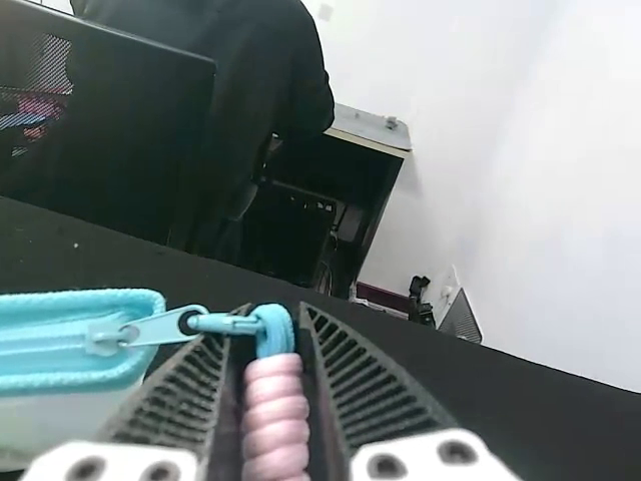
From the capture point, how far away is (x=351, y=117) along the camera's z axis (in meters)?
1.857

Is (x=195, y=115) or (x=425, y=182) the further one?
(x=425, y=182)

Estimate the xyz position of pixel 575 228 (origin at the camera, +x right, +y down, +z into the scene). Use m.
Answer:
(0.622, -0.015, 1.090)

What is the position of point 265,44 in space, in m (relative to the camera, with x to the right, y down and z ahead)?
(-0.090, -0.348, 0.831)

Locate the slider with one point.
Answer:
[111,334]

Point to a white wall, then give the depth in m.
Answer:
(501, 150), 1.655 m

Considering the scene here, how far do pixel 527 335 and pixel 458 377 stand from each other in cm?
82.4

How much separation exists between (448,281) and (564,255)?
0.689m

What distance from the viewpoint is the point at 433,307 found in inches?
72.87

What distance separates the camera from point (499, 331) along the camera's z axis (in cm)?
130.1

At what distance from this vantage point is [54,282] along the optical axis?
0.422 m

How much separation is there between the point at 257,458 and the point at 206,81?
2.328ft

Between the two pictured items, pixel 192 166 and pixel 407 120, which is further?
pixel 407 120

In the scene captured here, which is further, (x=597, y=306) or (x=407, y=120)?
(x=407, y=120)

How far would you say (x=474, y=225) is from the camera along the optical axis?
1707mm

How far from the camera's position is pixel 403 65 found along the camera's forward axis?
5.946 ft

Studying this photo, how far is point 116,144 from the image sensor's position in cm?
76.9

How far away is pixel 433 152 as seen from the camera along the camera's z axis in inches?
72.93

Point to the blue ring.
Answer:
(272, 327)

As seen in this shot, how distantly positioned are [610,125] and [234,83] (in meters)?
0.874
